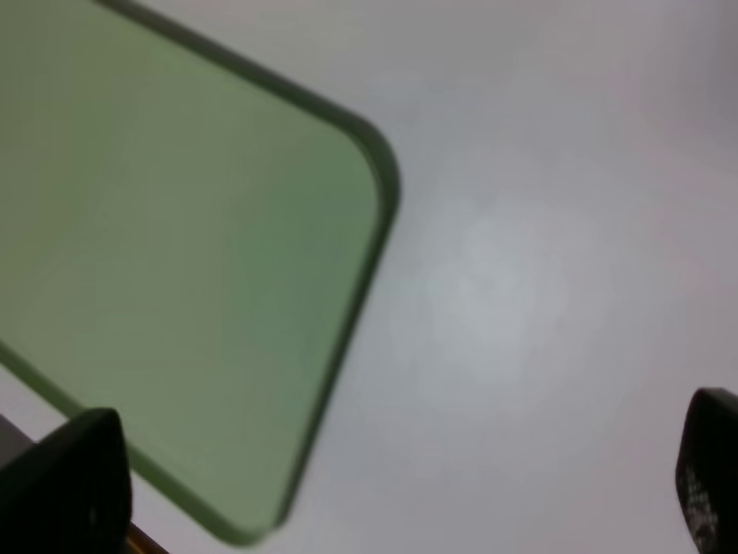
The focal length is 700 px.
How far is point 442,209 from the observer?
0.340 meters

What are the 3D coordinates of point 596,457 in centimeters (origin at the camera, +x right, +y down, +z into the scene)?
(10.6, 8.4, 32.7)

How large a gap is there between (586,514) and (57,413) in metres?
0.401

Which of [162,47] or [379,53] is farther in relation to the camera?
[162,47]

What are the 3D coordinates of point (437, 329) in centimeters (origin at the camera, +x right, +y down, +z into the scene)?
(3.5, 2.7, 35.5)

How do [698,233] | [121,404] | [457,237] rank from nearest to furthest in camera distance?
[698,233] < [457,237] < [121,404]

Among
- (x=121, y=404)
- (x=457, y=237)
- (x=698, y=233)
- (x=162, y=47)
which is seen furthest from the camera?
(x=121, y=404)

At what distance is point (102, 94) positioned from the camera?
439mm

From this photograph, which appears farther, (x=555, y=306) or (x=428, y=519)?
(x=428, y=519)

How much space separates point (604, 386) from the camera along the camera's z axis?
317 millimetres

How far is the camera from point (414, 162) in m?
0.342

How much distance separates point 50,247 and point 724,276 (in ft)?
1.390

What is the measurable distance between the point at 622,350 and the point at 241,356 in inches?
8.69

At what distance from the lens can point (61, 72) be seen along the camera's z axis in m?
0.454

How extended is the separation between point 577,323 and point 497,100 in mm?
106

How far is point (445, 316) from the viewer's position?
35.1cm

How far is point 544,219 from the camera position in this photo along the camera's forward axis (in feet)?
1.033

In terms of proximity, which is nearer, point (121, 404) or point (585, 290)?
point (585, 290)

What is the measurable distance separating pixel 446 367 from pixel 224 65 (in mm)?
204

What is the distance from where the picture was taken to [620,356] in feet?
1.019

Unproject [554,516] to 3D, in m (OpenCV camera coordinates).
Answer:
(0.091, 0.117, 0.344)

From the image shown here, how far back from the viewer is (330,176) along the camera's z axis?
36.4 cm

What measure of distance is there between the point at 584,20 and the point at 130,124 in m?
0.273
